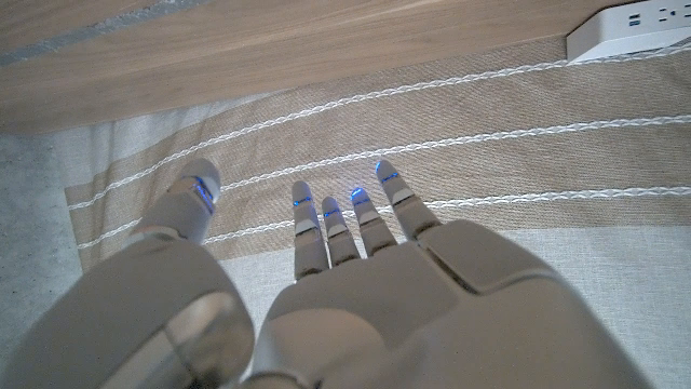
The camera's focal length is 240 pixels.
Q: Estimate the real-world distance between the spot at pixel (73, 245) and the striped curtain @ (432, 142). Round it. Answer in a sentence.
A: I get 100 cm.
Q: Depth estimate for the striped curtain @ (432, 142), please. Round it. Tell me briefly.
A: Roughly 45 cm.
Q: am i right that the spot at pixel (611, 267) is further from camera than the spot at pixel (73, 245)
A: No.
Q: Based on this photo, what's the distance between the spot at pixel (384, 89) and the spot at pixel (269, 174)? Round it. Tell me briefly.
A: 29 cm or so.
Q: So how far away from us is the spot at pixel (269, 174) in this picture? Round it. Answer in a sentence.
A: The spot at pixel (269, 174) sits about 54 cm away.
Q: Could you estimate how far the spot at pixel (125, 203) is from the camera? Round it. Tell me briefly.
A: Approximately 64 cm.
Q: Where along the depth axis is the spot at pixel (260, 256), counting from the camera? Round it. Tell me briefly.
A: Approximately 56 cm.
